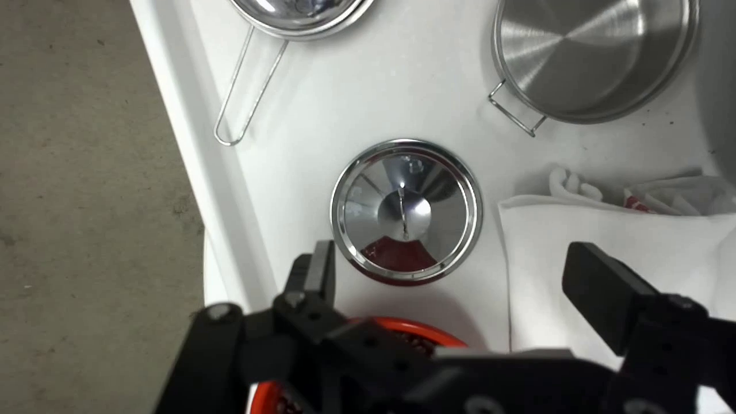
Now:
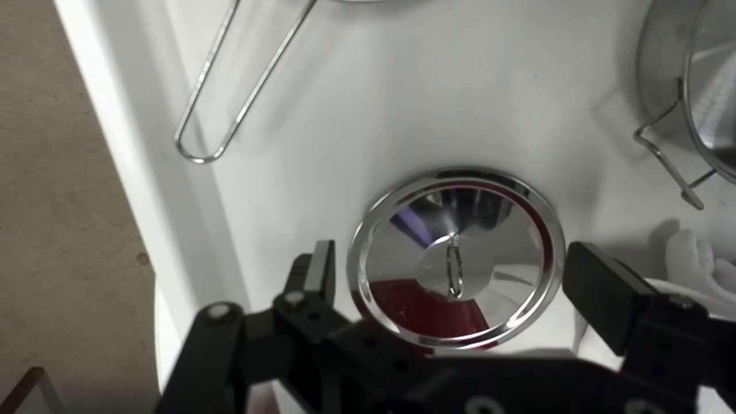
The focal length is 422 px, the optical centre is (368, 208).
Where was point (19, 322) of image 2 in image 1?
[85, 386]
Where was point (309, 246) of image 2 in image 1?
[301, 209]
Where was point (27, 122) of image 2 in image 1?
[103, 201]
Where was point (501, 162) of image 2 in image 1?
[422, 134]
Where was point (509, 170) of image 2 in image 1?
[425, 138]
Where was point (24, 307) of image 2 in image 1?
[90, 371]
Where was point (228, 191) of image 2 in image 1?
[246, 173]
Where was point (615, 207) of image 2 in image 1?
[508, 158]
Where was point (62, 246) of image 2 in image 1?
[125, 309]
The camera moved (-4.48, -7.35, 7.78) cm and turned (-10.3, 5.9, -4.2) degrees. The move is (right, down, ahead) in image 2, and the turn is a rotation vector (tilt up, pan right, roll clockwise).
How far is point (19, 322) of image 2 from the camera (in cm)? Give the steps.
Same point in image 1: (85, 386)
Lens distortion: small
Corrected for the turn = (85, 386) rotated by (10.3, -5.9, 4.2) degrees = (25, 290)
Shift in y = 290 - 322 = -32 px
Pixels from centre = 290 - 208 = 82 px
Depth = (focal length * move down - pixels from centre * move ahead) / shift = (422 * (-7.35) - 82 * 7.78) / (-32) = (-3101.7 - 637.96) / (-32) = -3739.66 / (-32) = 116.9 cm
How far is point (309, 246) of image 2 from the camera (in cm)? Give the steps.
Same point in image 1: (301, 209)
Lens distortion: small
Corrected for the turn = (301, 209) rotated by (10.3, -5.9, 4.2) degrees = (257, 125)
Shift in y = 125 - 246 = -121 px
Pixels from centre = 125 - 208 = -83 px
Depth = (focal length * move down - pixels from centre * move ahead) / shift = (422 * (-7.35) - (-83) * 7.78) / (-121) = (-3101.7 - (-645.74)) / (-121) = -2455.96 / (-121) = 20.3 cm
